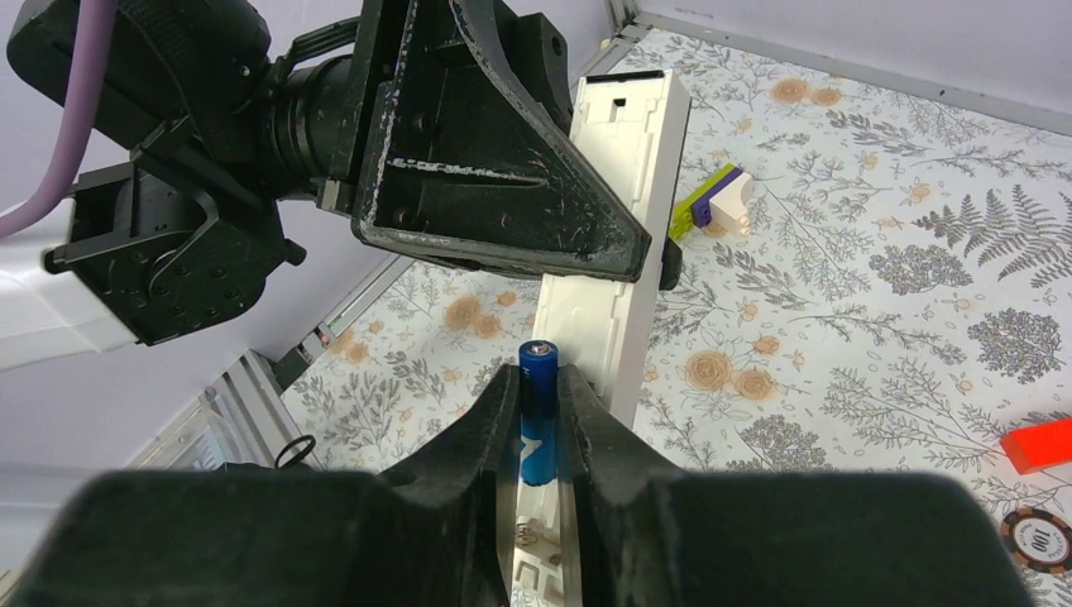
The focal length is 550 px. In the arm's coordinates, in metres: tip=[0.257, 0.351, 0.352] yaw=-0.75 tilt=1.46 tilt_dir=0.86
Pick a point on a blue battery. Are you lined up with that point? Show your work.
Blue battery: pixel (539, 417)
Where the gripper would land if lowered straight down: (538, 376)
Gap right in the picture ≈ -0.002 m
Gap up in the picture ≈ -0.010 m
Picture right, in the arm's axes = (cos(yaw), sin(yaw)) = (cos(-0.75), sin(-0.75)) = (0.732, -0.682)
Picture up, in the arm's axes = (-sin(yaw), cos(yaw)) = (0.682, 0.732)
Move = gap right × picture right + gap up × picture up = -0.002 × (0.732, -0.682) + (-0.010) × (0.682, 0.732) = (-0.008, -0.006) m
Goal = tip + move = (0.257, 0.351) + (-0.008, -0.006) = (0.249, 0.345) m
Distance to move = √((-0.008)² + (-0.006)²) = 0.010 m
Lined up (within 0.02 m)? 0.010 < 0.02, so yes
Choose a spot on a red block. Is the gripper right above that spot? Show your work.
Red block: pixel (1039, 445)
Where the gripper would land if lowered straight down: (538, 376)
Gap right in the picture ≈ 0.234 m
Gap up in the picture ≈ 0.054 m, ignoring height (the point only appears below the landing spot because of the viewpoint)
Picture right, in the arm's axes = (cos(yaw), sin(yaw)) = (cos(-0.75), sin(-0.75)) = (0.732, -0.682)
Picture up, in the arm's axes = (-sin(yaw), cos(yaw)) = (0.682, 0.732)
Move = gap right × picture right + gap up × picture up = 0.234 × (0.732, -0.682) + 0.054 × (0.682, 0.732) = (0.208, -0.120) m
Goal = tip + move = (0.257, 0.351) + (0.208, -0.120) = (0.465, 0.231) m
Distance to move = √(0.208² + (-0.120)²) = 0.240 m
Lined up (within 0.02 m)? 0.240 ≥ 0.02, so no
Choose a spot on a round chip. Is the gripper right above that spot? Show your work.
Round chip: pixel (1034, 538)
Where the gripper would land if lowered straight down: (538, 376)
Gap right in the picture ≈ 0.215 m
Gap up in the picture ≈ 0.001 m
Picture right, in the arm's axes = (cos(yaw), sin(yaw)) = (cos(-0.75), sin(-0.75)) = (0.732, -0.682)
Picture up, in the arm's axes = (-sin(yaw), cos(yaw)) = (0.682, 0.732)
Move = gap right × picture right + gap up × picture up = 0.215 × (0.732, -0.682) + 0.001 × (0.682, 0.732) = (0.158, -0.146) m
Goal = tip + move = (0.257, 0.351) + (0.158, -0.146) = (0.415, 0.205) m
Distance to move = √(0.158² + (-0.146)²) = 0.215 m
Lined up (within 0.02 m)? 0.215 ≥ 0.02, so no
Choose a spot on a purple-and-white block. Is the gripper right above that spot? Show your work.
Purple-and-white block: pixel (714, 200)
Where the gripper would land if lowered straight down: (538, 376)
Gap right in the picture ≈ 0.069 m
Gap up in the picture ≈ 0.320 m
Picture right, in the arm's axes = (cos(yaw), sin(yaw)) = (cos(-0.75), sin(-0.75)) = (0.732, -0.682)
Picture up, in the arm's axes = (-sin(yaw), cos(yaw)) = (0.682, 0.732)
Move = gap right × picture right + gap up × picture up = 0.069 × (0.732, -0.682) + 0.320 × (0.682, 0.732) = (0.269, 0.187) m
Goal = tip + move = (0.257, 0.351) + (0.269, 0.187) = (0.526, 0.538) m
Distance to move = √(0.269² + 0.187²) = 0.328 m
Lined up (within 0.02 m)? 0.328 ≥ 0.02, so no
